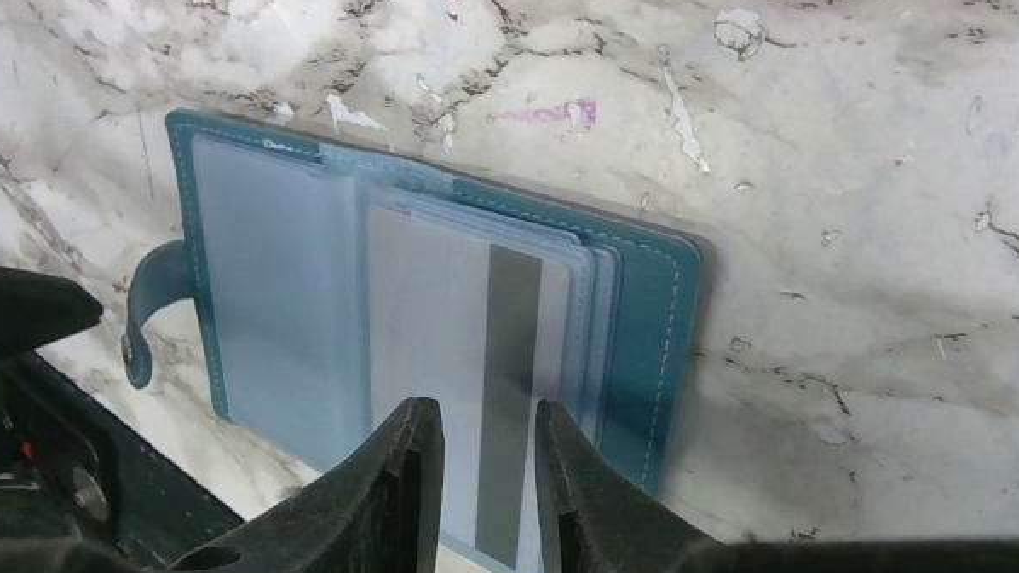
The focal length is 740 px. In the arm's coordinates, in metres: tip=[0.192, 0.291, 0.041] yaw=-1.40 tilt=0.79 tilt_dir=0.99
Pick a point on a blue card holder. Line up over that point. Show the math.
Blue card holder: at (264, 263)
Where the gripper would land: (535, 386)
Gap right in the picture ~ -0.088 m
Gap up in the picture ~ 0.014 m
Picture right, in the arm's axes = (cos(yaw), sin(yaw)) = (cos(-1.40), sin(-1.40)) = (0.170, -0.985)
Picture up, in the arm's axes = (-sin(yaw), cos(yaw)) = (0.985, 0.170)
Move = gap right * picture right + gap up * picture up = -0.088 * (0.170, -0.985) + 0.014 * (0.985, 0.170) = (-0.001, 0.089) m
New position = tip + move = (0.192, 0.291) + (-0.001, 0.089) = (0.191, 0.380) m
Distance to move = sqrt((-0.001)**2 + 0.089**2) = 0.089 m
Lined up before moving (within 0.02 m)? 0.089 >= 0.02, so no
